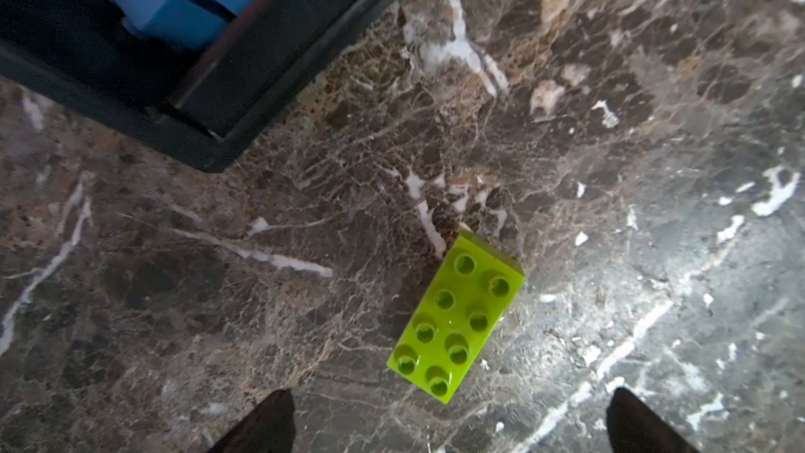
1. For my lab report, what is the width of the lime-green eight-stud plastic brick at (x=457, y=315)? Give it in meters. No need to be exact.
0.03m
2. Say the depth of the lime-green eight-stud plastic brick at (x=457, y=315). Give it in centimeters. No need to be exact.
14cm
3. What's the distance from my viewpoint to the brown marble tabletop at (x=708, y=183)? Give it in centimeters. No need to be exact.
14cm
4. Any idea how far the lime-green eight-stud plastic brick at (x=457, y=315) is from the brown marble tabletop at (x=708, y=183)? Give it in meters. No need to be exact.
0.12m
